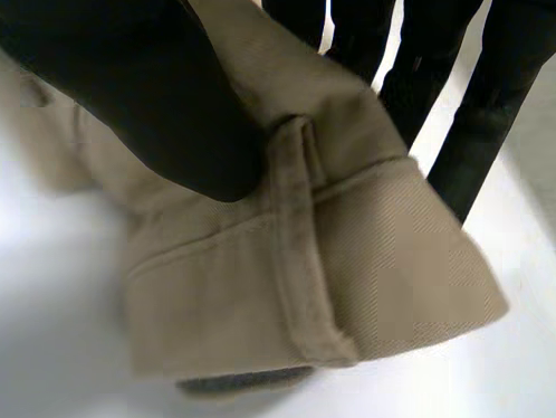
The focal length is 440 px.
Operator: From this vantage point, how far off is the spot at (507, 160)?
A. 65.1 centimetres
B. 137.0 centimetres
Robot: A
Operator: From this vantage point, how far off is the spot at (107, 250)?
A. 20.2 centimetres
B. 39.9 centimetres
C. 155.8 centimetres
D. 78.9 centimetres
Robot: A
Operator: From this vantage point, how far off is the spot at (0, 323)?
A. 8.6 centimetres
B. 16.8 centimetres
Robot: B
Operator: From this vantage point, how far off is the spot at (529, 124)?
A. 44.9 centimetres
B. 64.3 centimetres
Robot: B
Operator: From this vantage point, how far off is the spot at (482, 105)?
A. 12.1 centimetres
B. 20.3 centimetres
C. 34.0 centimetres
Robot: A
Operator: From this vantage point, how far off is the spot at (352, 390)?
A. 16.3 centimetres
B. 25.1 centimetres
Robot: B
